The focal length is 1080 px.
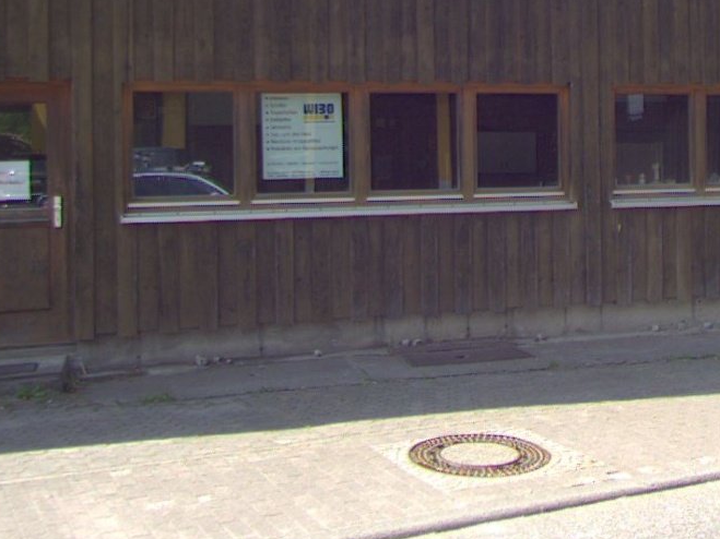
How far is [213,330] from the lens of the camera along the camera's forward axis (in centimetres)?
940

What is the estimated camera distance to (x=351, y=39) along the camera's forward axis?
9.27 m

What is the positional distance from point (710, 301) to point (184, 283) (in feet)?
16.7

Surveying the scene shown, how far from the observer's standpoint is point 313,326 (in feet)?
31.4

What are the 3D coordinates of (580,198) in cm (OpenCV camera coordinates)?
(206, -64, 989)

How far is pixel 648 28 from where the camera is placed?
32.5 feet

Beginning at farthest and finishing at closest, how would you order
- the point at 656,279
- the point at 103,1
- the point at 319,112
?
the point at 656,279 > the point at 319,112 > the point at 103,1

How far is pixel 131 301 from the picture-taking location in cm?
911

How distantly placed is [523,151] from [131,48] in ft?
22.0

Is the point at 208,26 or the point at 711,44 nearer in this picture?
the point at 208,26

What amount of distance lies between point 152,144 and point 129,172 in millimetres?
290

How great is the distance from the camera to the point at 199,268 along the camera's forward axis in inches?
361

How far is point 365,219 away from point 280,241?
769mm

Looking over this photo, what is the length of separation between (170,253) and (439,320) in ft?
7.98

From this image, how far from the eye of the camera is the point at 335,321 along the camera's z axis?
9.60 metres

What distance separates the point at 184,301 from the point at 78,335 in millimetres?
868

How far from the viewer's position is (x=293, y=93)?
9.47 meters

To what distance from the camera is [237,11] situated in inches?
356

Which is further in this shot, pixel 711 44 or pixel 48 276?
pixel 711 44

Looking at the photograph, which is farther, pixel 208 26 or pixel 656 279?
pixel 656 279

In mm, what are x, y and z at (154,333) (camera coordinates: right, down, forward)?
(-1671, 491, 9264)

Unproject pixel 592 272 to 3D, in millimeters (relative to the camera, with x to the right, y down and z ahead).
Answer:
(2189, 27, 9980)

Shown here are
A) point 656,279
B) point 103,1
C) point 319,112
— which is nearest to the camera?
point 103,1
